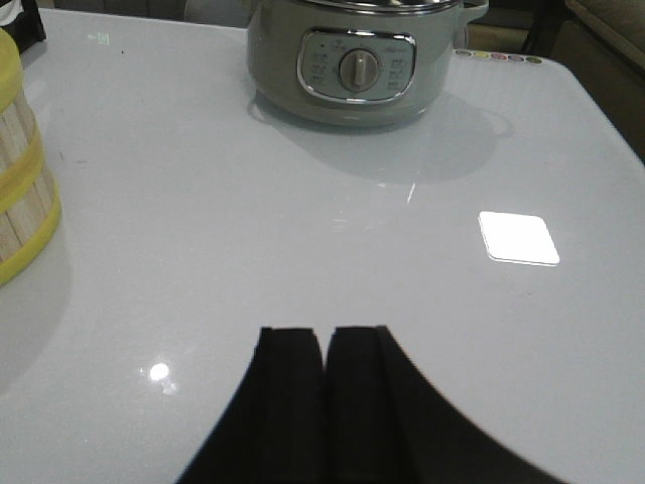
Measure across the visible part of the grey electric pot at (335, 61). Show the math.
Real size ≈ 22.7 cm
Opposite edges: (248, 63), (447, 63)
Size in pixels = 447 - 248 = 199 px
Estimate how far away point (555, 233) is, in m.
0.470
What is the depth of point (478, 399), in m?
0.330
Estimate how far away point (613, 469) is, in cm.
30.4
